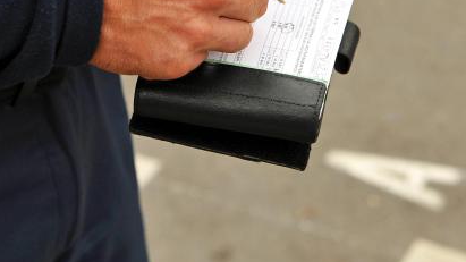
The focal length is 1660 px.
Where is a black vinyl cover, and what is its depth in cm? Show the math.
Pixel: (239, 109)
Endpoints: (133, 116), (323, 104)
Size in the image = sqrt((323 - 133)^2 + (116 - 104)^2) = 190 px
Real size ≈ 11.6 cm
Depth = focal length * real size / size in the image = 1660 * 11.6 / 190 = 101.3 cm
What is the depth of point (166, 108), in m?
1.015
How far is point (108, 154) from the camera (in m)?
1.195
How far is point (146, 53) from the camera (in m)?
1.002
